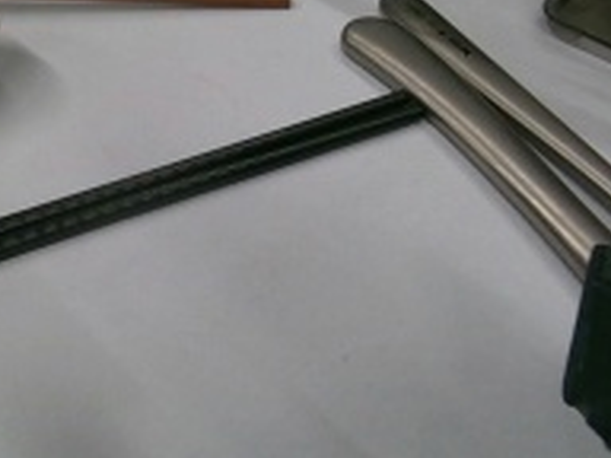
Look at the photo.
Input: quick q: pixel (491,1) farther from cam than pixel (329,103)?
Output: yes
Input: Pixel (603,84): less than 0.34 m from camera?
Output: yes
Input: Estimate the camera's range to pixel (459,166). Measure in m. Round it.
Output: 0.18 m
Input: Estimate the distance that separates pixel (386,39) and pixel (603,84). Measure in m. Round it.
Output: 0.06 m
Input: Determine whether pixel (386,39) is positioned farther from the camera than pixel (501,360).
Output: yes
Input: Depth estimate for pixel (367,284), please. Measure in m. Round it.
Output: 0.16 m
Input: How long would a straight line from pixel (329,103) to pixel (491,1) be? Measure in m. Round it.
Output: 0.07 m
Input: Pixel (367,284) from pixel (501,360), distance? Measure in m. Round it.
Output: 0.03 m
